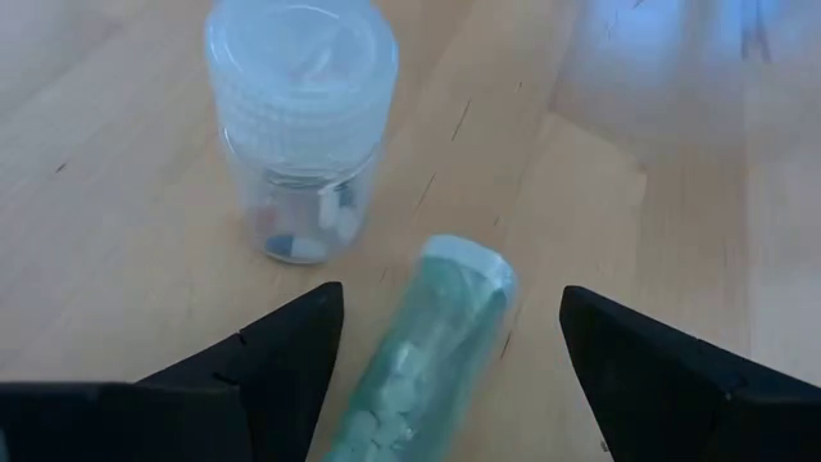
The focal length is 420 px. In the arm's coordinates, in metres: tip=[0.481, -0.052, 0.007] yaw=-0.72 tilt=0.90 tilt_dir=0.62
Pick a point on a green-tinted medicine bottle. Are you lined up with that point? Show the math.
Green-tinted medicine bottle: at (430, 347)
Where the gripper would land if lowered vertically: (452, 307)
Gap right in the image ≈ -0.006 m
Gap up in the image ≈ -0.011 m
Image right, in the arm's axes = (cos(yaw), sin(yaw)) = (cos(-0.72), sin(-0.72)) = (0.752, -0.659)
Image up, in the arm's axes = (-sin(yaw), cos(yaw)) = (0.659, 0.752)
Move = gap right · image right + gap up · image up = -0.006 · (0.752, -0.659) + (-0.011) · (0.659, 0.752) = (-0.012, -0.004) m
Goal = tip + move = (0.481, -0.052) + (-0.012, -0.004) = (0.469, -0.056) m
Length of the move = √((-0.012)² + (-0.004)²) = 0.013 m
Lined up (within 0.02 m)? 0.013 < 0.02, so yes
